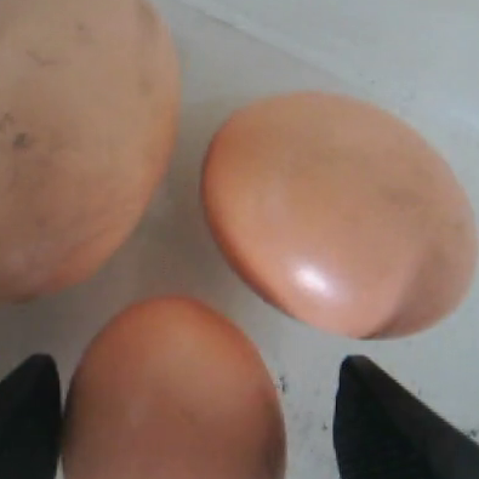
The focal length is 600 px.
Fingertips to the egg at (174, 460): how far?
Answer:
The distance separating the egg at (174, 460) from the fingertips is 2.6 cm.
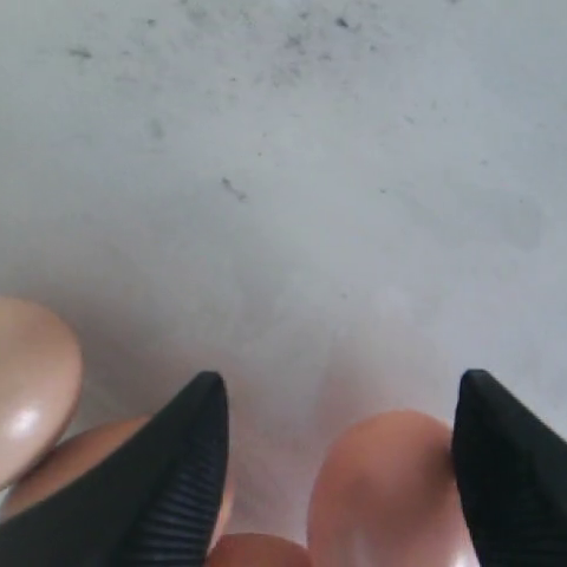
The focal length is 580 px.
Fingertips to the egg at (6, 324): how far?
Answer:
The distance separating the egg at (6, 324) from the fingertips is 7.3 cm.
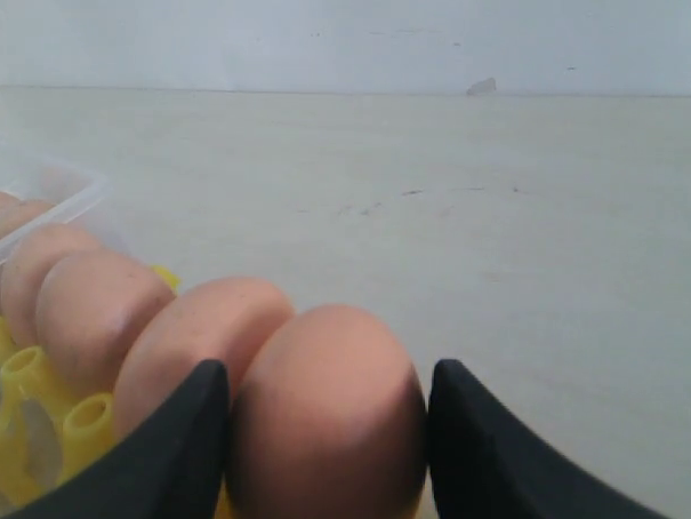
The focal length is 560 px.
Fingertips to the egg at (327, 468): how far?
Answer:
The distance separating the egg at (327, 468) from the fingertips is 2.7 cm.
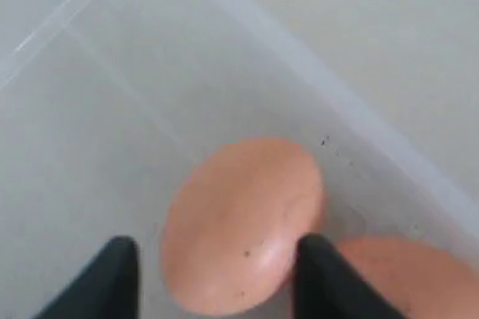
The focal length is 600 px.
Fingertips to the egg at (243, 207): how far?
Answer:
The distance separating the egg at (243, 207) from the fingertips is 4.7 cm.
